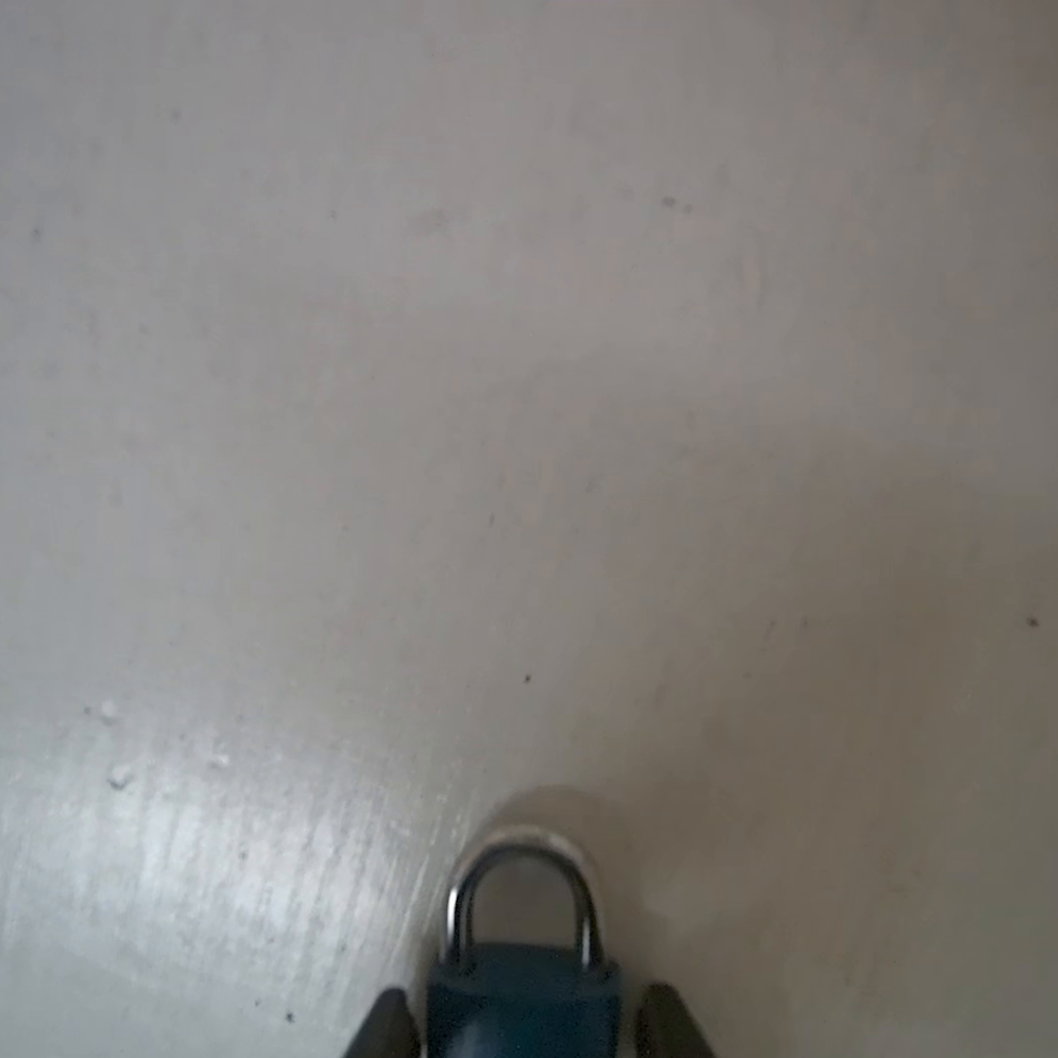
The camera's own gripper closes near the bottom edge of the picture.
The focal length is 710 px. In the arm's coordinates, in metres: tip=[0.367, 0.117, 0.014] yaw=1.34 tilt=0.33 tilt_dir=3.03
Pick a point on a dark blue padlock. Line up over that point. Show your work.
Dark blue padlock: pixel (522, 1006)
Going straight down, the gripper lands at: (522, 1027)
Offset right in the image ≈ 0.000 m
Offset up in the image ≈ 0.008 m
Image right, in the arm's axes = (cos(yaw), sin(yaw)) = (cos(1.34), sin(1.34)) = (0.229, 0.973)
Image up, in the arm's axes = (-sin(yaw), cos(yaw)) = (-0.973, 0.229)
Move = offset right * image right + offset up * image up = 0.000 * (0.229, 0.973) + 0.008 * (-0.973, 0.229) = (-0.008, 0.002) m
Target = tip + move = (0.367, 0.117) + (-0.008, 0.002) = (0.359, 0.119) m
Distance to move = sqrt((-0.008)^2 + 0.002^2) = 0.008 m
Lined up before moving (within 0.02 m)? 0.008 < 0.02, so yes
